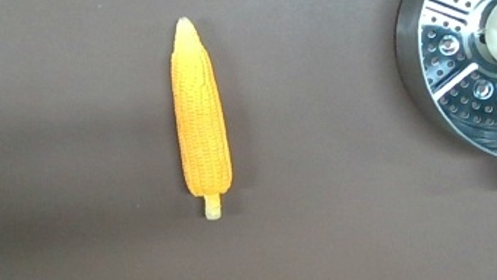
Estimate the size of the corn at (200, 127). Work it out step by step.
Physical size ≈ 20.9 cm
Endpoints: (182, 18), (216, 219)
Size in pixels = √((216 - 182)² + (219 - 18)²) = 204 px
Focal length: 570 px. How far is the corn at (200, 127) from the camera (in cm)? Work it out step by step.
Distance = focal length · physical size / size in pixels = 570 · 20.9 / 204 = 58.4 cm
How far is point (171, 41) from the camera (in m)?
0.582
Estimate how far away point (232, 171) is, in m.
0.610
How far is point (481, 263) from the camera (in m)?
0.629
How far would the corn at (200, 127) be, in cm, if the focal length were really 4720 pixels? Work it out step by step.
Distance = focal length · physical size / size in pixels = 4720 · 20.9 / 204 = 483.6 cm
